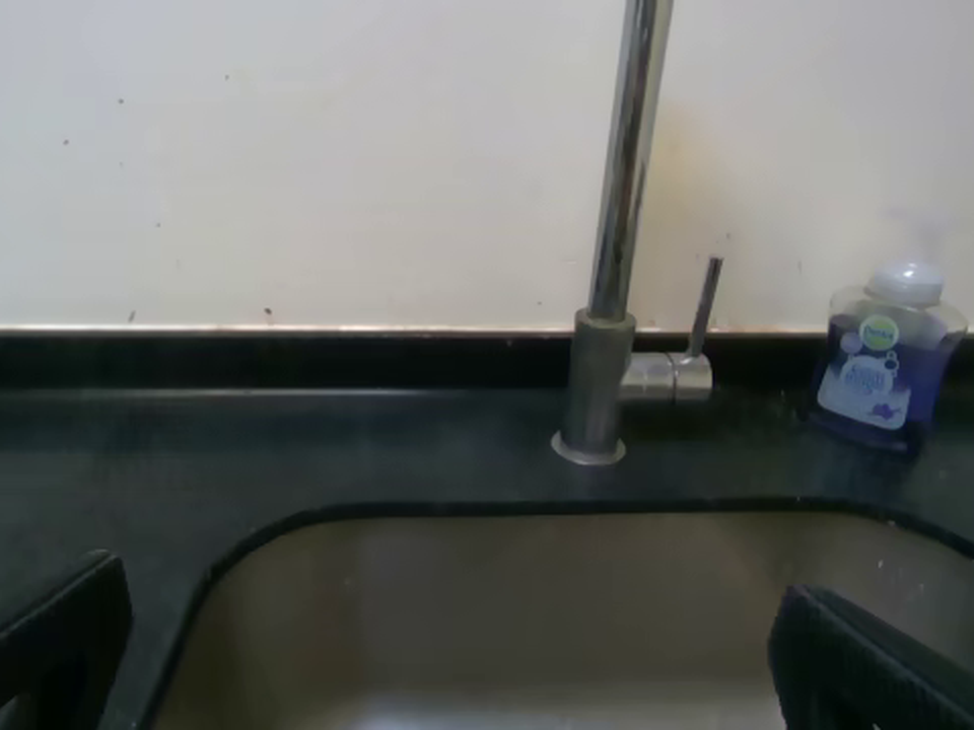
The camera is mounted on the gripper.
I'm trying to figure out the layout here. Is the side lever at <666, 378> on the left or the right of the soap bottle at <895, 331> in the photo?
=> Left
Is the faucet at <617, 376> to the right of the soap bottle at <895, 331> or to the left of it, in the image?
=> Left
